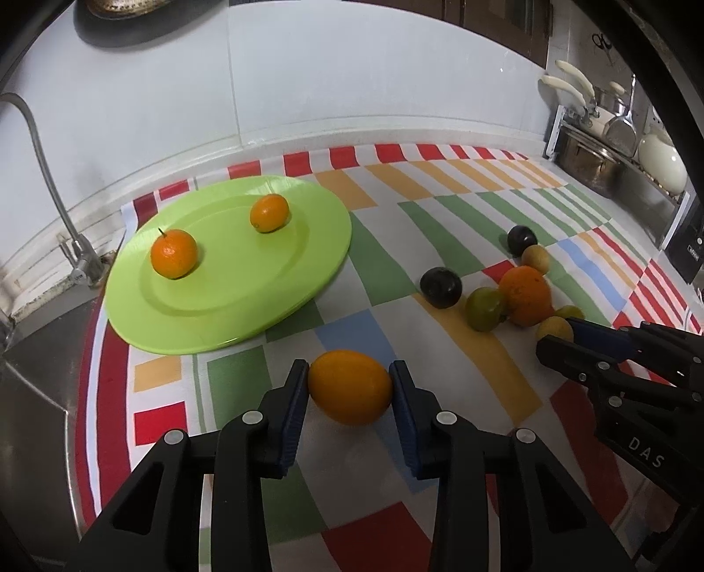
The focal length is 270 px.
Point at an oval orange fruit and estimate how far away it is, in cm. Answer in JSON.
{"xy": [350, 386], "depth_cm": 9.7}
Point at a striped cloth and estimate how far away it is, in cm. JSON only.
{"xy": [440, 211], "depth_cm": 25.6}
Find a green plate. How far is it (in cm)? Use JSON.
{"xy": [264, 291], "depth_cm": 17.1}
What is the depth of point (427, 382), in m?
0.139
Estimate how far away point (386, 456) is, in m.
0.113
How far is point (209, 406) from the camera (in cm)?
12.6
